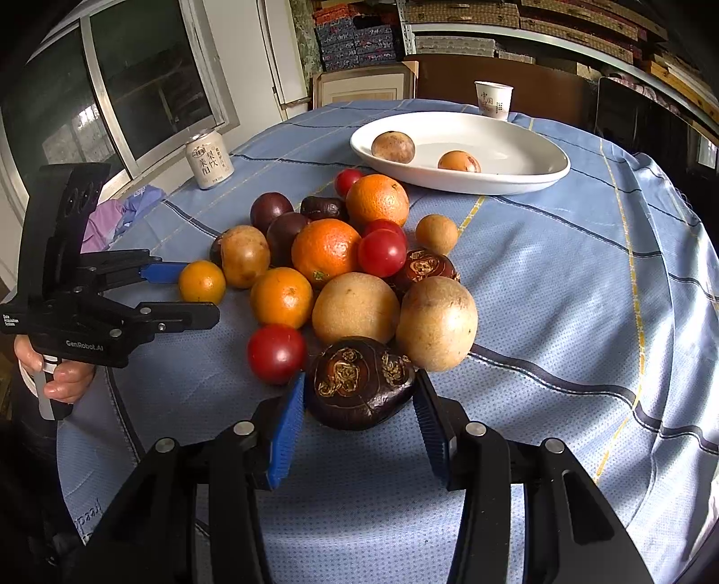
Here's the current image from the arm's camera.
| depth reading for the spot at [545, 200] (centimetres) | 21.9 |
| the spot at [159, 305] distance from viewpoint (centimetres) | 13.5 |
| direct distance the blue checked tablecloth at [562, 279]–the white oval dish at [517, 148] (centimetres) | 24.2 |
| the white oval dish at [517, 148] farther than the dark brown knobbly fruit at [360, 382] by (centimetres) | 17.7 |
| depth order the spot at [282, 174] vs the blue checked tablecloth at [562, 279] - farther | spot at [282, 174] |
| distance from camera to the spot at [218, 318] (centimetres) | 16.5 |
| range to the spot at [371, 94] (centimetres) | 114.2 |
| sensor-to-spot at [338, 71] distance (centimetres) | 115.7 |
